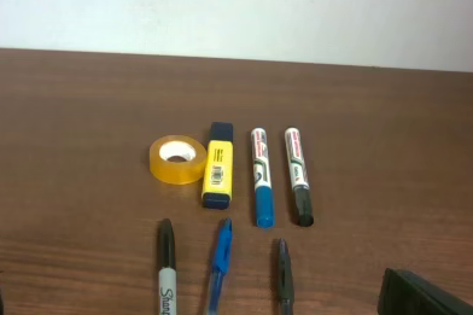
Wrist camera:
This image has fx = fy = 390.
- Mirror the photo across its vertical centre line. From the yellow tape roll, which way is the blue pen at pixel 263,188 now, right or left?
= left
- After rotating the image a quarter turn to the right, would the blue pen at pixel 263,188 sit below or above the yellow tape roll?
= below
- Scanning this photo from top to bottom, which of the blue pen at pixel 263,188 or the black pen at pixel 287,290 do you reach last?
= the black pen
